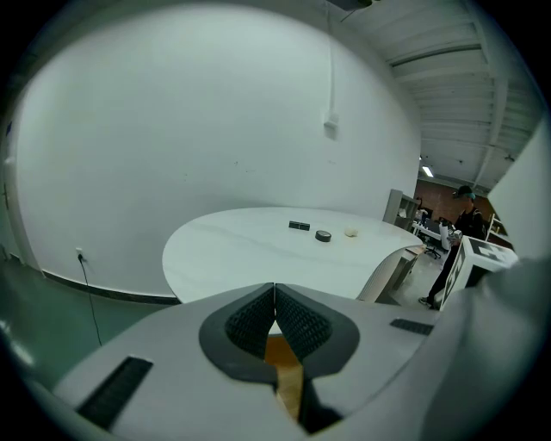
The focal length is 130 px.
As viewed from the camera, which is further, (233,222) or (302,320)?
(233,222)

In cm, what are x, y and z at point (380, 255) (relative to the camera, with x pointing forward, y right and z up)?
(33.6, 32.8, -10.4)

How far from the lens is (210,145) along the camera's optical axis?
527mm

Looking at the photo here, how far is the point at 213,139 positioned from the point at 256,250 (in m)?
0.57

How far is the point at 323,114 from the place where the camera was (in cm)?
64.9

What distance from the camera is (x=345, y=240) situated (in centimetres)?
41.8

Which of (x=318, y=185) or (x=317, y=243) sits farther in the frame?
(x=318, y=185)

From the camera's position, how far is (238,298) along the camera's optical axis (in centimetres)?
7.9

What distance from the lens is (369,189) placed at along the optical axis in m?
0.99

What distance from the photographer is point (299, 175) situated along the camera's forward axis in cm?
73.3

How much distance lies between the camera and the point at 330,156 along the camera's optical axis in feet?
2.50

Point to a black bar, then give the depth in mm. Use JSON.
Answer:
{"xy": [299, 226], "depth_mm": 463}

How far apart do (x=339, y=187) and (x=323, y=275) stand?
80.2cm

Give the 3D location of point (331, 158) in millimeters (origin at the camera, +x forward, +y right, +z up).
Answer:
(772, 368, 418)

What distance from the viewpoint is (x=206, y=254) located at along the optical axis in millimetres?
258

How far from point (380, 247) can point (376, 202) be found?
980 mm

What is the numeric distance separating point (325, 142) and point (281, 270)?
0.82 meters

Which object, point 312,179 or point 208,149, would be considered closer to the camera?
point 208,149

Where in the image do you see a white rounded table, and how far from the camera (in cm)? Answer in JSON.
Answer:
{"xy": [250, 253], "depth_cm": 28.9}

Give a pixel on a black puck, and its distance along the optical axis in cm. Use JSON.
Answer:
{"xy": [323, 235], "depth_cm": 39.4}
